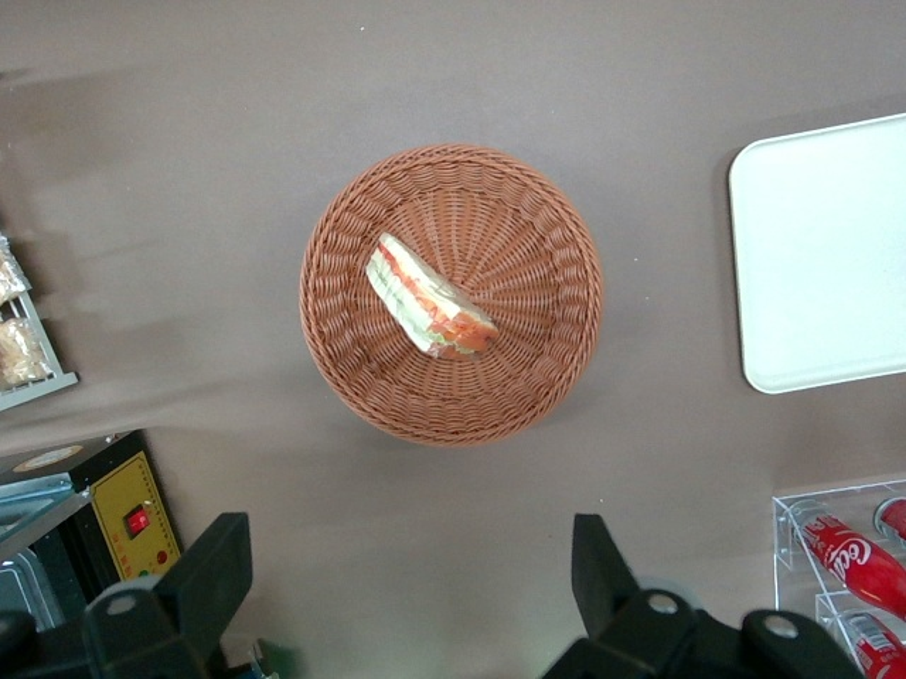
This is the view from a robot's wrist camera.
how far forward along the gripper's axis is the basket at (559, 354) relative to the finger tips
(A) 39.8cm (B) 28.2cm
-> (A)
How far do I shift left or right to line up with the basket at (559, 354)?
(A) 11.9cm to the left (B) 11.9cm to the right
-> (B)
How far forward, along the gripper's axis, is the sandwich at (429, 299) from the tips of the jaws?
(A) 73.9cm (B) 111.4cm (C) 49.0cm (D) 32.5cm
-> (D)
